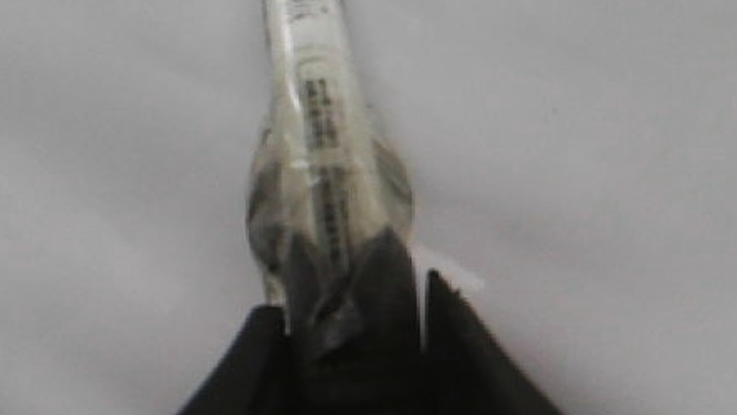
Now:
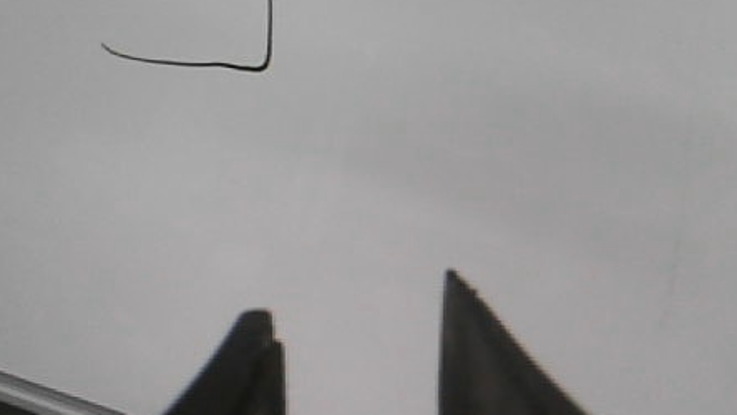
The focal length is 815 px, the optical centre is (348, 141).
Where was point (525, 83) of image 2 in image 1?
out of view
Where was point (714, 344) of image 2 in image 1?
out of view
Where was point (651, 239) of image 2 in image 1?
out of view
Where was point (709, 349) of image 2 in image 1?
out of view
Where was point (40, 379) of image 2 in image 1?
out of view
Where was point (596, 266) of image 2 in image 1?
out of view
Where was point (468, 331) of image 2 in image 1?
on the gripper
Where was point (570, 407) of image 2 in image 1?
on the gripper
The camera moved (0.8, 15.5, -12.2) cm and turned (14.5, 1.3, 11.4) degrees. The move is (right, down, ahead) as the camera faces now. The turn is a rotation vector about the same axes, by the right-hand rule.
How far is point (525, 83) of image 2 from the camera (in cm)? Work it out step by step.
Same point in image 1: out of view, so can't triangulate
Depth ≈ 32.0 cm
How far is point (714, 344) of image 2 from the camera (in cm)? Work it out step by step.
Same point in image 1: out of view, so can't triangulate
Depth ≈ 32.1 cm
